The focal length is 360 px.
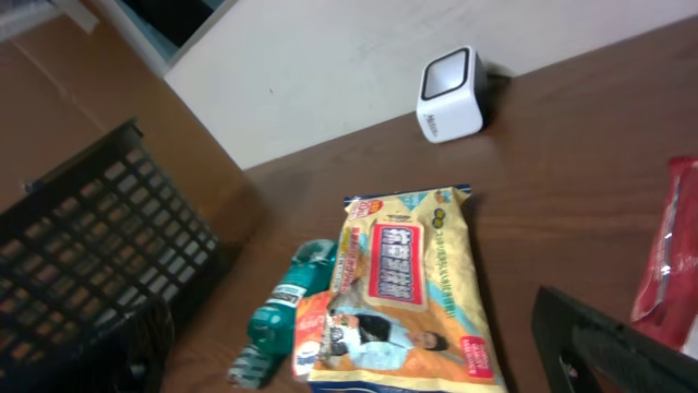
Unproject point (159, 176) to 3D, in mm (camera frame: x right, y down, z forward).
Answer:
(-280, -28, 530)

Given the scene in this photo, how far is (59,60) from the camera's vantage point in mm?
847

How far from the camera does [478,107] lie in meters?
0.460

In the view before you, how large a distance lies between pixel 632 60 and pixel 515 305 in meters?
0.357

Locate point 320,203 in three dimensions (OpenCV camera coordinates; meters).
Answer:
(-0.044, 0.015, 0.603)

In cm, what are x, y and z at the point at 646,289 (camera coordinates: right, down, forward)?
(18.3, 5.8, 21.3)

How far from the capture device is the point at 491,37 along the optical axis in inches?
21.14

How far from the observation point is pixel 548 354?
87mm

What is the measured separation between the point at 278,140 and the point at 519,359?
0.807 meters

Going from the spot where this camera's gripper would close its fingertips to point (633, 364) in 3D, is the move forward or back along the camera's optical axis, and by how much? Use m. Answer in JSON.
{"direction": "back", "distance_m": 0.032}

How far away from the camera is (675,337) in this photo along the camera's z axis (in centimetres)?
18.4

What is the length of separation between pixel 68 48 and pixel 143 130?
24.6 centimetres

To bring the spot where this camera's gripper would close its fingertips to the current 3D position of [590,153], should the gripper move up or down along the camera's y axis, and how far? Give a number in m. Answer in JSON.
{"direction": "up", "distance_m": 0.075}

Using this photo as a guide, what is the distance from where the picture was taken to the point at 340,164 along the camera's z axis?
68.9cm

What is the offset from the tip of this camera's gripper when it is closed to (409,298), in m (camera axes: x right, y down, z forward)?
(0.049, 0.045, 0.176)

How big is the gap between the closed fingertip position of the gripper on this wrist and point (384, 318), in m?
0.166

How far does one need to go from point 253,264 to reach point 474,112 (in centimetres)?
39.8

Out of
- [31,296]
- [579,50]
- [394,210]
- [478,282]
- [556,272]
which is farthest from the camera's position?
[579,50]

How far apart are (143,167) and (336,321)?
40.9 centimetres

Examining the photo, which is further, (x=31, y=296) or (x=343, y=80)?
(x=343, y=80)

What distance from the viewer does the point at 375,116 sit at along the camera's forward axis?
0.735m

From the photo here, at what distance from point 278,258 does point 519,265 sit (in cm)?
35.0

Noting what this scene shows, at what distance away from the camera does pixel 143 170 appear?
511mm

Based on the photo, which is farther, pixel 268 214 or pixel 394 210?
pixel 268 214

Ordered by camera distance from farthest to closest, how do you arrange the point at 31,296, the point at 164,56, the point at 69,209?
the point at 164,56 → the point at 69,209 → the point at 31,296

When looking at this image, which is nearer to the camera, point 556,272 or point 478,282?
point 556,272

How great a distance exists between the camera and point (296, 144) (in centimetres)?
91.7
